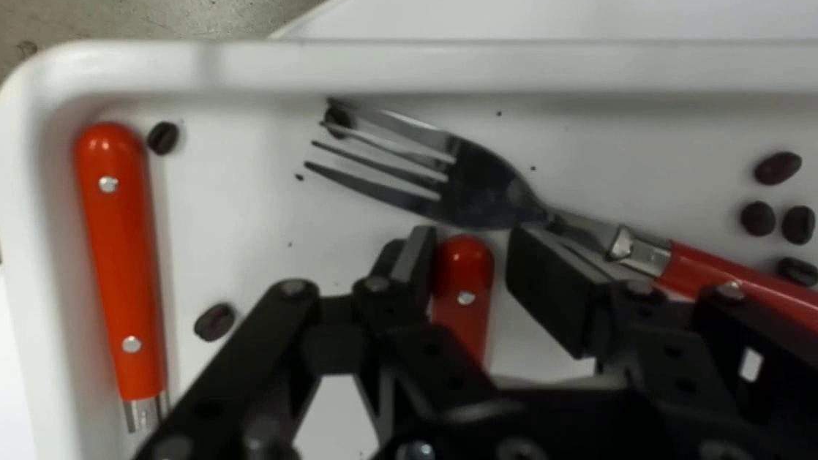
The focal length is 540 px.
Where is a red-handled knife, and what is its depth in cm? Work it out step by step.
Pixel: (118, 263)
Endpoints: (106, 123), (135, 402)
Size in pixels = sqrt((135 - 106)**2 + (402 - 123)**2) = 281 px
Real size ~ 8.5 cm
Depth = focal length * real size / size in pixels = 540 * 8.5 / 281 = 16.3 cm
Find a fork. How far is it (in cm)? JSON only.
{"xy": [486, 186], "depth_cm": 15.3}
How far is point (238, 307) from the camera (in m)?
0.166
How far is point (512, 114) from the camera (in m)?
0.151
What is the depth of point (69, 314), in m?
0.147
